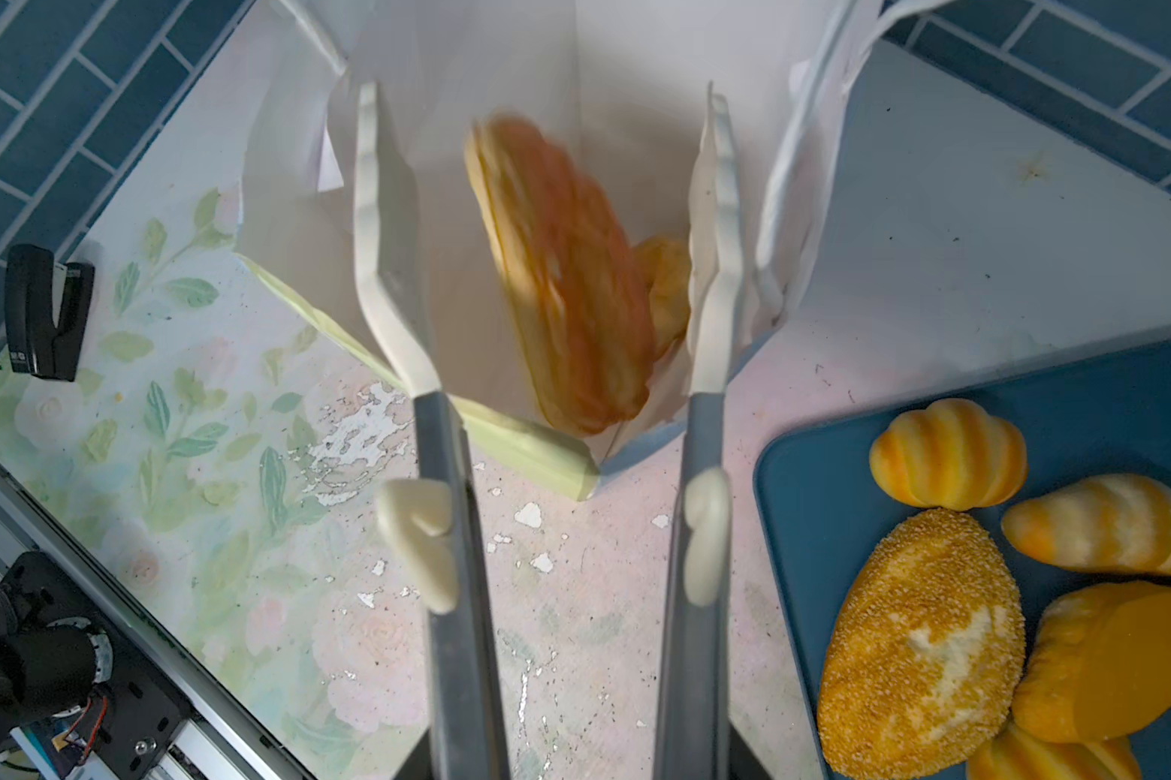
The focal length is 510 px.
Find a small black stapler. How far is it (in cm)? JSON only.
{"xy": [46, 344], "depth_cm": 43.8}
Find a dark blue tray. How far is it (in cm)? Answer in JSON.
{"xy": [1168, 412], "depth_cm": 35.1}
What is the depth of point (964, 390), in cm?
36.5
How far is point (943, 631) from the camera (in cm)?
30.0
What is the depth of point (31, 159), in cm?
46.2
